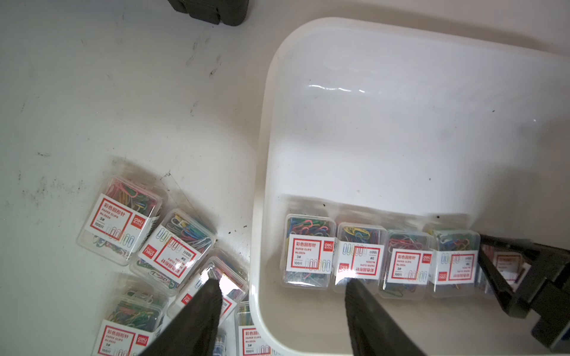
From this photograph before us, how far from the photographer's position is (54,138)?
196 mm

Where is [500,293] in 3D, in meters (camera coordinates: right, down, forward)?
(0.216, 0.108, 0.198)

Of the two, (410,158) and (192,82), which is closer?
(192,82)

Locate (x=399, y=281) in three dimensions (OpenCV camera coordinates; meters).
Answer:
(0.123, 0.103, 0.211)

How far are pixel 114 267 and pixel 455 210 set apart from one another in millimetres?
387

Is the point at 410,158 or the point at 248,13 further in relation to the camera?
the point at 410,158

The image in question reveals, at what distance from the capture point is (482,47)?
0.159 m

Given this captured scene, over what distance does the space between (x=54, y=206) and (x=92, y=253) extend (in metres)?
0.057

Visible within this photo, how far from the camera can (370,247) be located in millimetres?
205

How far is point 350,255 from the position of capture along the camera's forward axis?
0.203 m

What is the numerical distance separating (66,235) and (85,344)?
0.113 m

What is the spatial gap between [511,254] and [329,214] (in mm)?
201

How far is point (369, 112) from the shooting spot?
0.712 feet

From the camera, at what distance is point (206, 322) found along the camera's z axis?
79 mm

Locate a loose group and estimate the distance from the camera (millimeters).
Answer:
[123, 222], 183 millimeters

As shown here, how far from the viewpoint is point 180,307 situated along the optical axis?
0.194m

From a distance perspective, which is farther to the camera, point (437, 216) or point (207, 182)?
point (437, 216)

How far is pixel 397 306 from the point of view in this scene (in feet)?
0.713
